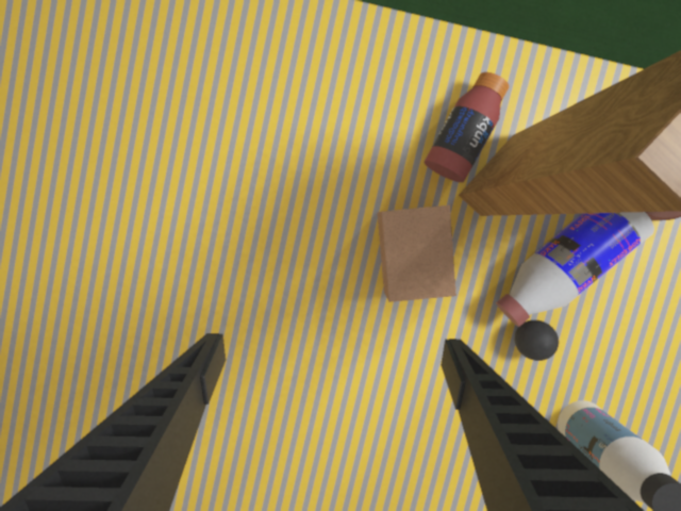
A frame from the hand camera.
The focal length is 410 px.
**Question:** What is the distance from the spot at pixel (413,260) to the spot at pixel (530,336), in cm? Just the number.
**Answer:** 13.8

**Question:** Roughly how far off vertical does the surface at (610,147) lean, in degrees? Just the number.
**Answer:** 0

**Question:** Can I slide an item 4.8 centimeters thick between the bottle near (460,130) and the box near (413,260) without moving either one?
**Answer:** No.

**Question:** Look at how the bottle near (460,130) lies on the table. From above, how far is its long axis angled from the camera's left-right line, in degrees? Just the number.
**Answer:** 62

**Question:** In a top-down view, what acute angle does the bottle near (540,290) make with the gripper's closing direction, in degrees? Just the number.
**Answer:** 43

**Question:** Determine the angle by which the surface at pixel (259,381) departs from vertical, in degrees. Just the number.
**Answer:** 90

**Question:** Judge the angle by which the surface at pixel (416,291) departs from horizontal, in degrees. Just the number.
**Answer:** 0

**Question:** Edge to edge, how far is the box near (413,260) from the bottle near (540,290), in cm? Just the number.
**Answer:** 4.7

